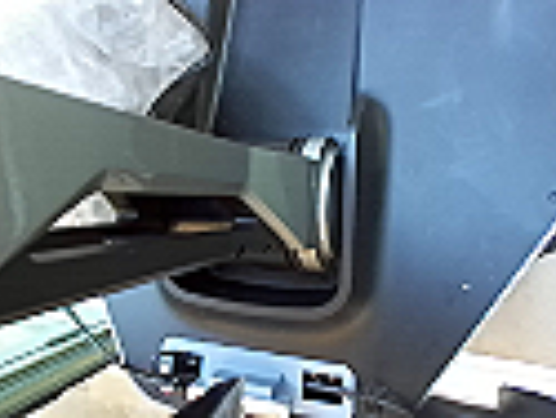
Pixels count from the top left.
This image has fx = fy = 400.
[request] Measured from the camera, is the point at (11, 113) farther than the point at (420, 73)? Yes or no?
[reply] no
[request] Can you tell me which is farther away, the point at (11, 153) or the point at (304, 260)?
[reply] the point at (304, 260)
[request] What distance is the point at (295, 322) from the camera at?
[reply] approx. 41.2 centimeters
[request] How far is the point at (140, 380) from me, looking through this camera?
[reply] approx. 50.0 centimeters
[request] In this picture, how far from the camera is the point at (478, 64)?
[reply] approx. 36.5 centimeters
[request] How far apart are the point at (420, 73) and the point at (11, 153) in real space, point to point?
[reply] approx. 35.4 centimeters
